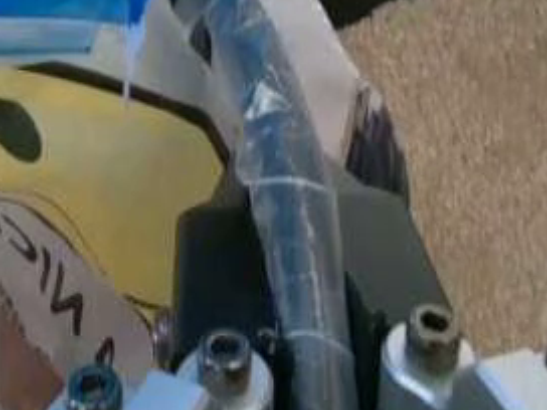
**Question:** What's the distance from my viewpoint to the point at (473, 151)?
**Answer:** 0.442 metres.

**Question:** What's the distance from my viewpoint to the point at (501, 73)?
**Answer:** 0.456 metres.

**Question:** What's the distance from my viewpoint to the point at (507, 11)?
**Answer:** 0.471 metres.

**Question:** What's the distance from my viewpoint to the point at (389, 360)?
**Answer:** 0.094 metres.

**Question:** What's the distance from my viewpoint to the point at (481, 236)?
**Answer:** 0.418 metres.

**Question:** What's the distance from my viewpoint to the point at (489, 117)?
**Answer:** 0.447 metres.

